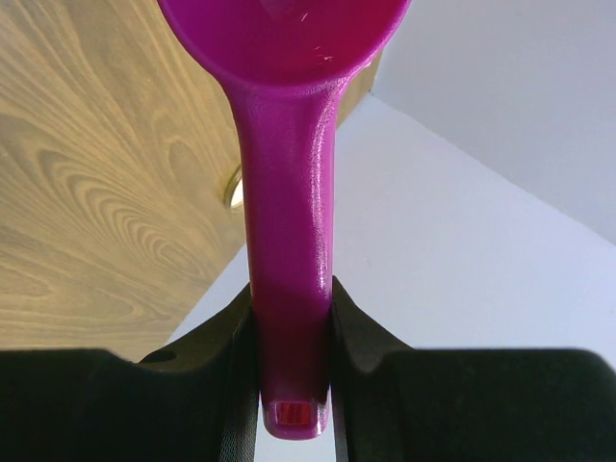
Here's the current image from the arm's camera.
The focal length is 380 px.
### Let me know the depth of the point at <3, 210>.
20.5 centimetres.

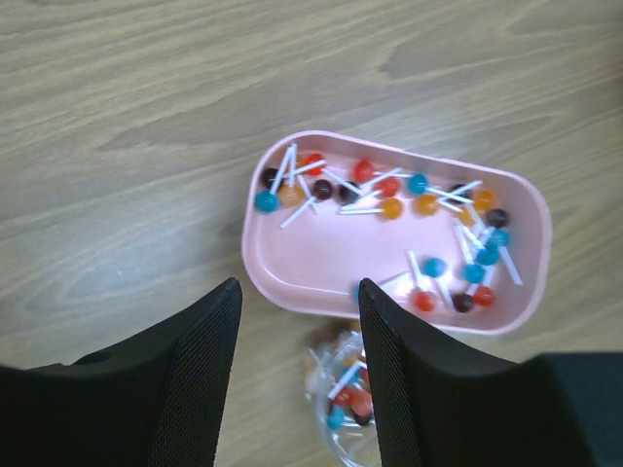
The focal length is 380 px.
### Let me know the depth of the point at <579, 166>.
29.7 centimetres.

